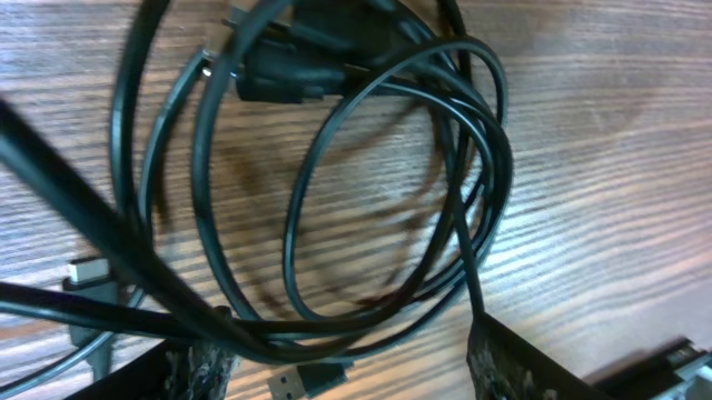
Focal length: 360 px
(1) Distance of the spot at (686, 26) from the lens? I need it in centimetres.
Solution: The camera is 14.4 cm from the spot at (686, 26).
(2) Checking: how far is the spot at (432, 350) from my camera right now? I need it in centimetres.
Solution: I'd say 17.9 cm.
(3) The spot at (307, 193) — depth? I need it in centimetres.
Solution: Approximately 11.3 cm.
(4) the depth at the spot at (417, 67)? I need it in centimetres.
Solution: About 9.2 cm.
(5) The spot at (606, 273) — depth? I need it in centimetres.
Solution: Depth: 21.4 cm.
